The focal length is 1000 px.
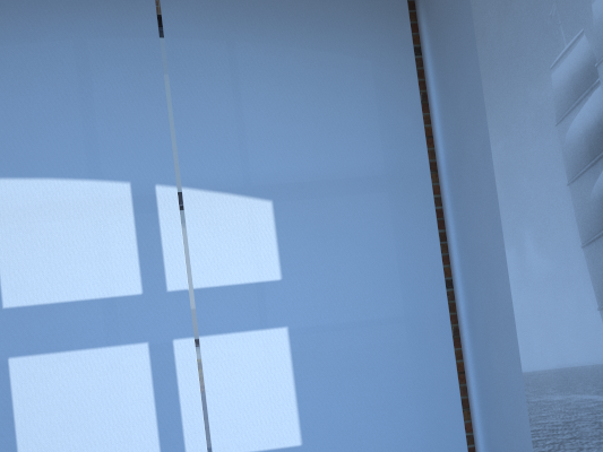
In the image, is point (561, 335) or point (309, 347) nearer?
point (561, 335)

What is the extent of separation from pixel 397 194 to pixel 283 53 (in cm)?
97

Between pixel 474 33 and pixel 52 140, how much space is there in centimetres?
217

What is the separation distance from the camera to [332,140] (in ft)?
17.8

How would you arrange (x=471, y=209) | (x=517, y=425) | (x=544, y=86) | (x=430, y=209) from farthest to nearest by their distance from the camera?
1. (x=430, y=209)
2. (x=471, y=209)
3. (x=517, y=425)
4. (x=544, y=86)

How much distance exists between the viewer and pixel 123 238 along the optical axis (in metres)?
5.15

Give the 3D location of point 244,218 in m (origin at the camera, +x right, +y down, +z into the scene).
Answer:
(-0.30, -0.04, 5.28)

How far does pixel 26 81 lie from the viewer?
5219 mm

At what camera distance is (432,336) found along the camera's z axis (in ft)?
17.5

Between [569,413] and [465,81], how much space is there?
1.78 meters

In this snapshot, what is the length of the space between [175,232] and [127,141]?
531 mm

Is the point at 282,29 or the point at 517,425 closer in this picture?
the point at 517,425

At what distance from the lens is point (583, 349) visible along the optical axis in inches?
158

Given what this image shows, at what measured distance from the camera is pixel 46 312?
16.5ft

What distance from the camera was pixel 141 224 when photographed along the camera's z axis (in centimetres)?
519

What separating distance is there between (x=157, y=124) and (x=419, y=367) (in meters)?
1.88

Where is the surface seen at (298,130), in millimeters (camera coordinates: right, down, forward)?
(-17, -506, 5417)

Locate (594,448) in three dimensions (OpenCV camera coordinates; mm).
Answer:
(1181, 894, 3966)

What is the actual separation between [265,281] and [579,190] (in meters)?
1.87

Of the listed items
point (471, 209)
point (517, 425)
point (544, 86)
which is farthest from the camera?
point (471, 209)

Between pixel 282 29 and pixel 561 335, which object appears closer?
pixel 561 335

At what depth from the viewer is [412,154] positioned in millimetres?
5508

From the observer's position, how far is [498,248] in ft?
15.8
